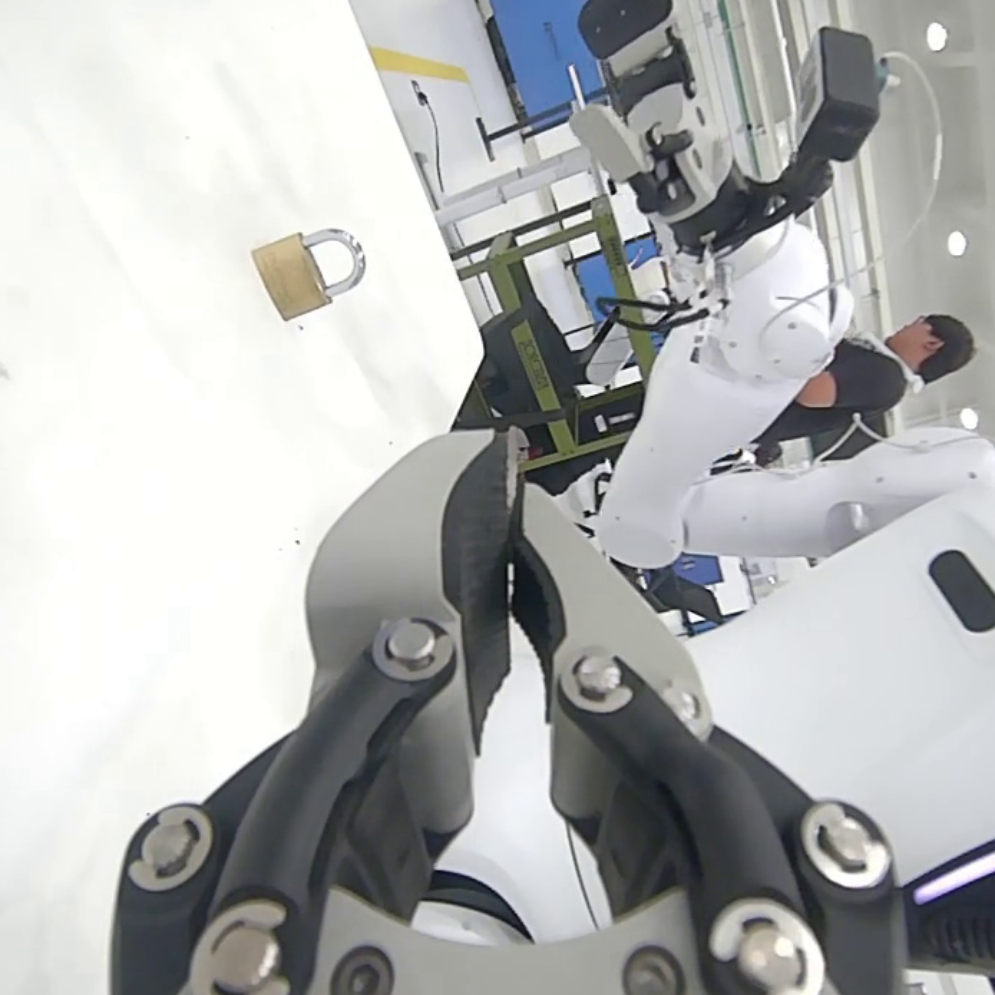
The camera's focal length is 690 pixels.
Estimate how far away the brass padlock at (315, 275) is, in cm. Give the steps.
Real size: about 4.3 cm
Opposite edges: (299, 234), (327, 303)
Apparent size = sqrt((327 - 299)^2 + (303 - 234)^2) = 74 px
Distance = focal length * real size / apparent size = 690 * 4.3 / 74 = 40.1 cm
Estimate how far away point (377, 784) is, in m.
0.08
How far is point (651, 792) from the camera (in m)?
0.08
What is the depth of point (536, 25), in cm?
491.0
